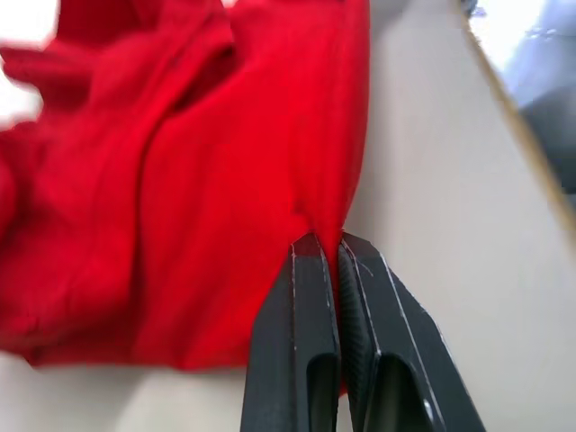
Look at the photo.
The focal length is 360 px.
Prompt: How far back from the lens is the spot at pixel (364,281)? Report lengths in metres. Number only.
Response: 0.069

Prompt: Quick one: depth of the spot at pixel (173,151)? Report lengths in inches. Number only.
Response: 5.6

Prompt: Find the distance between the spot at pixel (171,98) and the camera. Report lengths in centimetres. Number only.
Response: 15.4

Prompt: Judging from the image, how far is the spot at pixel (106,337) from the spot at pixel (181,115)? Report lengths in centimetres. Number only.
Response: 9.1

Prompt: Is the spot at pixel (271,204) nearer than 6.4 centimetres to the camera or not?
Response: Nope.

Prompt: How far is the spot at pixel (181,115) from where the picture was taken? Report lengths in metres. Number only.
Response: 0.148

